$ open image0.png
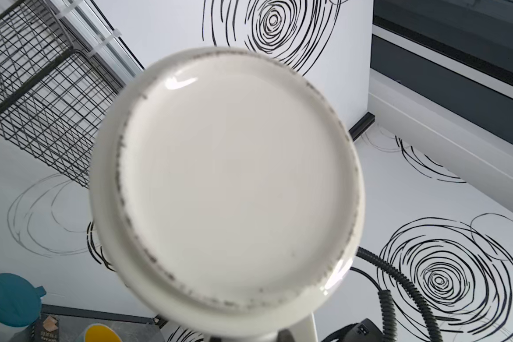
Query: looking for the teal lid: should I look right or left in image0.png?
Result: left
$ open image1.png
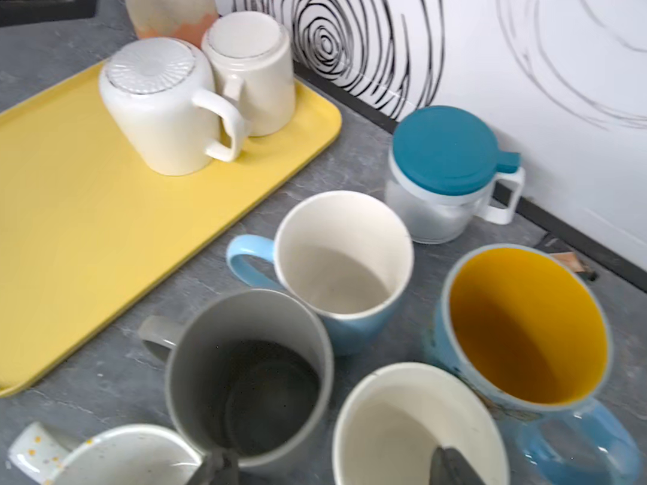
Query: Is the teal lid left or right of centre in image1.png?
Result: right
